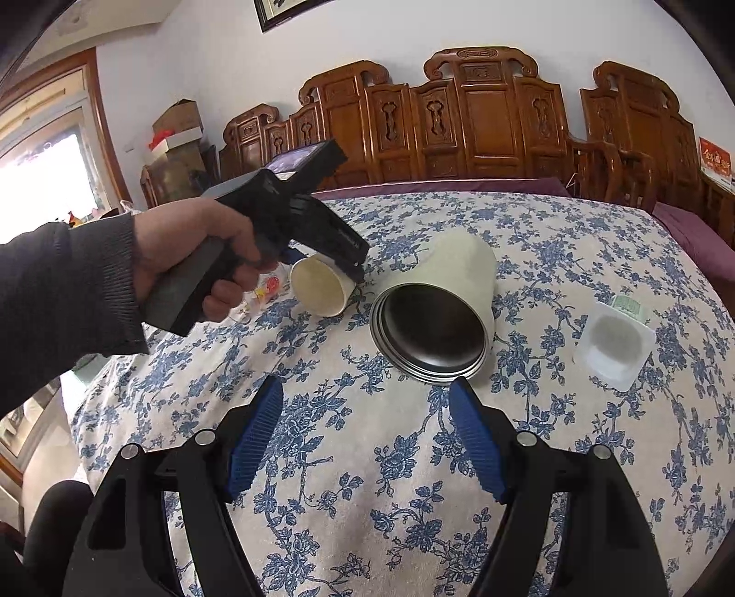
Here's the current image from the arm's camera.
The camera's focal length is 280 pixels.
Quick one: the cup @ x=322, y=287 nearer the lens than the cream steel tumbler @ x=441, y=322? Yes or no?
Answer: no
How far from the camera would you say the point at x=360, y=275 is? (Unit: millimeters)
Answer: approximately 306 millimeters
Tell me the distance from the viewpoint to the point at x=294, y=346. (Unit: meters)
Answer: approximately 0.29 meters
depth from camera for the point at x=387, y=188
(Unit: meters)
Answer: approximately 1.13 meters
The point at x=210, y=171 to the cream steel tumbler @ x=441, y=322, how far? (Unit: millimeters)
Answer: approximately 2204 millimeters
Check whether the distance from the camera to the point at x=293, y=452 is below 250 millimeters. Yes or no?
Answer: yes
